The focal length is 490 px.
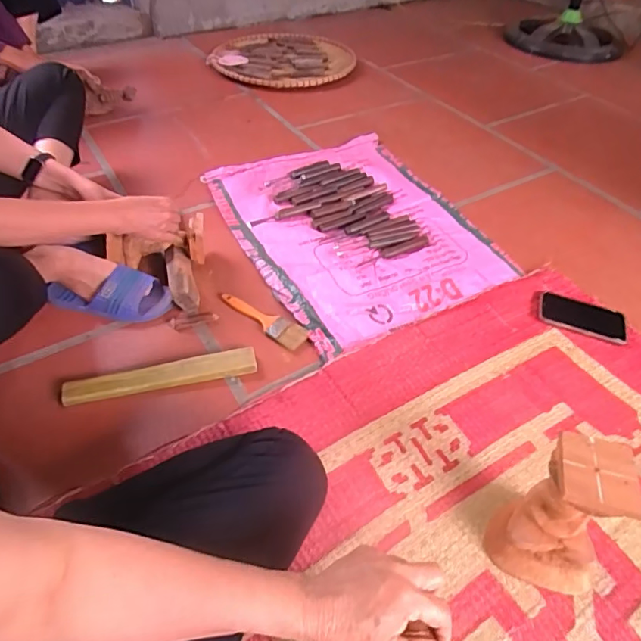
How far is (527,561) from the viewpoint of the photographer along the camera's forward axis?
61.0 cm

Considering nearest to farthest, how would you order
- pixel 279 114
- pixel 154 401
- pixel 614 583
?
pixel 614 583 < pixel 154 401 < pixel 279 114

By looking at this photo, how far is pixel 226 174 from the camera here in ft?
3.75

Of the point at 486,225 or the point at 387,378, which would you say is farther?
the point at 486,225

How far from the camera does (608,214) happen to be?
110.3 cm

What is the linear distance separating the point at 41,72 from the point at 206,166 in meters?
0.38

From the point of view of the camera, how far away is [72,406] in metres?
0.73

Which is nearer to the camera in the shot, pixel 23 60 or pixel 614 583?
pixel 614 583

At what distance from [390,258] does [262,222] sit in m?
0.28

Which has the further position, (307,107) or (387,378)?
(307,107)

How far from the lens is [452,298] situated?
91.2 centimetres

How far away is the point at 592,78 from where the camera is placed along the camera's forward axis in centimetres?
159.8

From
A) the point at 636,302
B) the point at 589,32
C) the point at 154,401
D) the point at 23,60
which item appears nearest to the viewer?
the point at 154,401

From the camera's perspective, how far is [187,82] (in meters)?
1.43

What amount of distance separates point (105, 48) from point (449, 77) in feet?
3.74

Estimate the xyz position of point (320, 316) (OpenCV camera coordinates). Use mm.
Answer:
(0, -10, 862)

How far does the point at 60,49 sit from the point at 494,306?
5.179 ft

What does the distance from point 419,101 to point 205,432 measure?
119.8cm

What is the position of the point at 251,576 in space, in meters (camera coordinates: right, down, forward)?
(-0.055, 0.205, 0.422)

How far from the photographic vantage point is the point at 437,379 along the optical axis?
0.79 metres

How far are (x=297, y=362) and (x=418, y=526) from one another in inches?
11.70

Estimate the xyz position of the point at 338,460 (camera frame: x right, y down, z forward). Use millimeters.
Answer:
(26, 191, 705)

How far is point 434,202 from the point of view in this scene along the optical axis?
1119 millimetres
